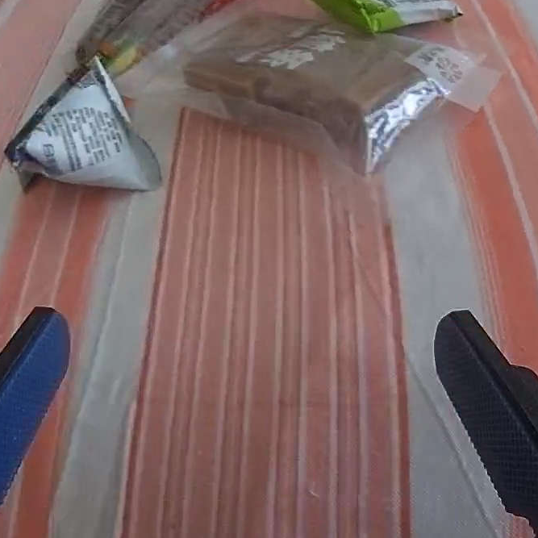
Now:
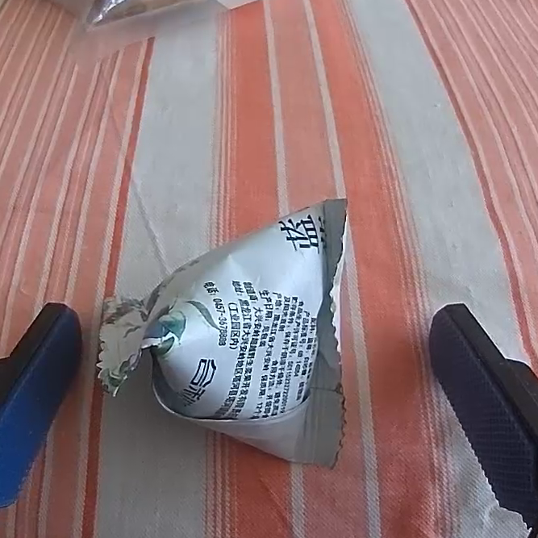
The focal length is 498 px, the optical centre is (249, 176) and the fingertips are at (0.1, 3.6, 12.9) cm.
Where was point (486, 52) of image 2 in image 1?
out of view
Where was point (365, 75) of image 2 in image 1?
out of view
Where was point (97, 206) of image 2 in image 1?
[376, 394]
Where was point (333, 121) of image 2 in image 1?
out of view
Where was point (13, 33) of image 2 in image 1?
[206, 173]
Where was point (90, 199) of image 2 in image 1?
[367, 387]
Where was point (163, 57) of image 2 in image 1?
[401, 195]
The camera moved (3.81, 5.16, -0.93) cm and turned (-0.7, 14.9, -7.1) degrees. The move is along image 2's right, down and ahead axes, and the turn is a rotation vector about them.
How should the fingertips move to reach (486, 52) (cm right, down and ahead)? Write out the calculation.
Same point in image 1: out of view, so can't triangulate
Depth by eye ≈ 18.0 cm
Right of the camera ≈ 9.6 cm
Down from the camera ≈ -5.0 cm
From the fingertips = (right, down, depth) - fingertips = (9.6, -5.0, 18.0) - (0.1, 3.6, 12.9) = (9.5, -8.6, 5.1) cm
Between the fingers? no
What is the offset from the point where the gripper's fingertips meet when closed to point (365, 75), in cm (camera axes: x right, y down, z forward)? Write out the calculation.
Same point in image 1: out of view, so can't triangulate
Depth by eye ≈ 17.1 cm
Right of the camera ≈ 4.1 cm
Down from the camera ≈ -3.6 cm
From the fingertips = (right, down, depth) - fingertips = (4.1, -3.6, 17.1) - (0.1, 3.6, 12.9) = (4.0, -7.2, 4.2) cm
Between the fingers? no
